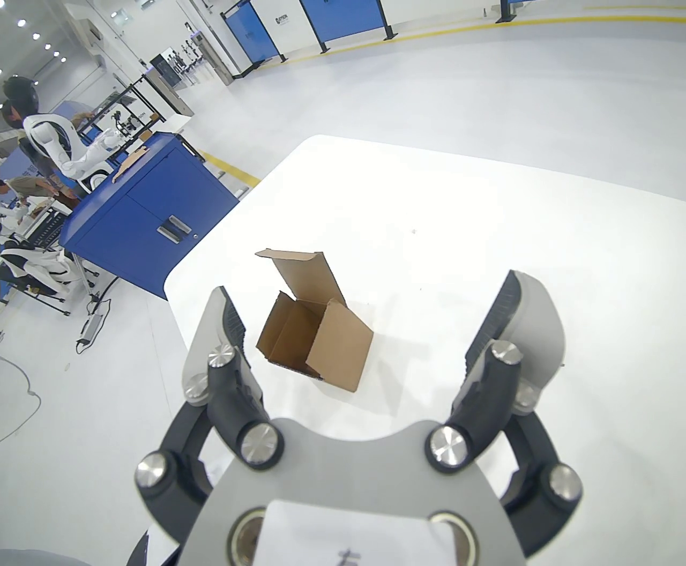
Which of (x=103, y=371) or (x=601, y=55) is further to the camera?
(x=103, y=371)

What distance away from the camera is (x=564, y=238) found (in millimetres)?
313

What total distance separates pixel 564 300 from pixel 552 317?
10.61 inches

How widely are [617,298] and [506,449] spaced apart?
0.636ft

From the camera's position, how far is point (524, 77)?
1.656m

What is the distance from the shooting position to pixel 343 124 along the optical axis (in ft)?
7.697

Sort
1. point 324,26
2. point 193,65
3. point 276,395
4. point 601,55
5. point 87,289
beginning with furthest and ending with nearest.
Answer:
point 193,65, point 324,26, point 87,289, point 601,55, point 276,395

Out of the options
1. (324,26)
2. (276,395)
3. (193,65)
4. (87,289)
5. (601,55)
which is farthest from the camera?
(193,65)

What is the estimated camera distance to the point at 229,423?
6.5 centimetres

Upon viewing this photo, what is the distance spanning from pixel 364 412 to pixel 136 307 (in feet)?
8.567

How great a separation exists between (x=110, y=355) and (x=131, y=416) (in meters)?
0.730

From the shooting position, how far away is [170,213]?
3.723 feet

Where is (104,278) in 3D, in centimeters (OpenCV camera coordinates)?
(-278.0, 8.7, 264.4)

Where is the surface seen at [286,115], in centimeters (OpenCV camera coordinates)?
(-81.3, -193.0, 311.2)

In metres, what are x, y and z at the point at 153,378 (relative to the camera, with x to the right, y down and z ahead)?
(-1.278, 0.687, 1.538)

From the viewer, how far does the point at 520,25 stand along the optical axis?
2.082 meters

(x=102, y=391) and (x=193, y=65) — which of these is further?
(x=193, y=65)

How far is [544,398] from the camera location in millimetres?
241

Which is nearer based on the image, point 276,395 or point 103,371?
point 276,395

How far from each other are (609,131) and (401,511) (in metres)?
1.815

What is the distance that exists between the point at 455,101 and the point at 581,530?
2250 mm

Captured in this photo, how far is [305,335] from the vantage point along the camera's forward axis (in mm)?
327

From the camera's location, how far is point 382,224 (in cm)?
44.9
